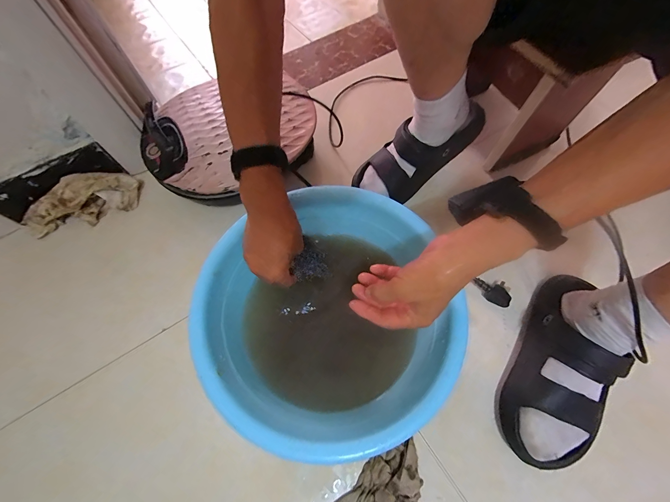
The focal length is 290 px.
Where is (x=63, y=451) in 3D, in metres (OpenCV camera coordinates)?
(-0.376, 0.278, 0.396)

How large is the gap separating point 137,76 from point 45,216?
0.341 m

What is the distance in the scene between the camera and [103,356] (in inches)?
17.64

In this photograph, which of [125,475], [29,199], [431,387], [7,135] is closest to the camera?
[431,387]

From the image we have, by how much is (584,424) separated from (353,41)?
91.9 centimetres

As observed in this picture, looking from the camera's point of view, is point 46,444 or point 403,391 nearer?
point 403,391

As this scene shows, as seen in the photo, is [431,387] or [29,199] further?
[29,199]

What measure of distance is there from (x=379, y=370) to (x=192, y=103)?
0.557 meters

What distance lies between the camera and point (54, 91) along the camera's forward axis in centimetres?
41.9

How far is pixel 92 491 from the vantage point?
1.213 ft

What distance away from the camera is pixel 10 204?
497 mm

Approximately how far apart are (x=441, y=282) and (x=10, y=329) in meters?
0.664

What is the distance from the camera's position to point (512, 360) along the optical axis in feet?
1.519

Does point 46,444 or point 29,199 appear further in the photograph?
point 29,199

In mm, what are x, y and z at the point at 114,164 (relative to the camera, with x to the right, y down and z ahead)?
(-410, -162, 532)

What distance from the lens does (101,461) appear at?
0.390 m

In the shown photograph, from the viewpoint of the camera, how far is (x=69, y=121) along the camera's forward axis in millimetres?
450

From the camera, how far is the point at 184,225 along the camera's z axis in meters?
0.562

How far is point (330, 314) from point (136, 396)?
31.2 centimetres

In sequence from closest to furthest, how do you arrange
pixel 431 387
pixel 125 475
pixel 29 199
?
pixel 431 387, pixel 125 475, pixel 29 199

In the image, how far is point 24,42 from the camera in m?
0.380

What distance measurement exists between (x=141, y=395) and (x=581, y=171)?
1.983 ft

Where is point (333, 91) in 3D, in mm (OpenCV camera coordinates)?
(-4, -374, 670)
